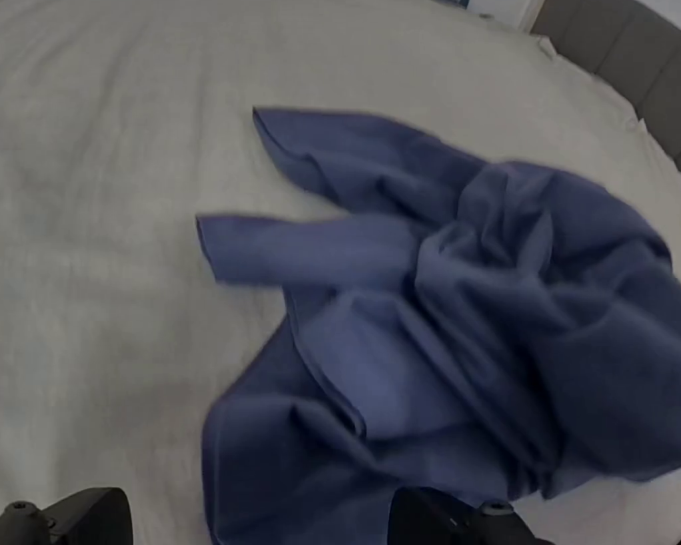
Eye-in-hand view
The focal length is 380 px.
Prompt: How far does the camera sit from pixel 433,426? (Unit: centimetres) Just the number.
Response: 16.7

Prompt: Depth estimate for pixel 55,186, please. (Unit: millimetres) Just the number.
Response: 169

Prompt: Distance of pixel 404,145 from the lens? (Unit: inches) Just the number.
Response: 10.6

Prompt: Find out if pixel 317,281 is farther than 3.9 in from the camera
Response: Yep

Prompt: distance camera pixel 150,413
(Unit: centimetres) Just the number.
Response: 12.4

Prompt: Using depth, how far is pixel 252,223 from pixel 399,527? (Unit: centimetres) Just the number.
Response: 14.7

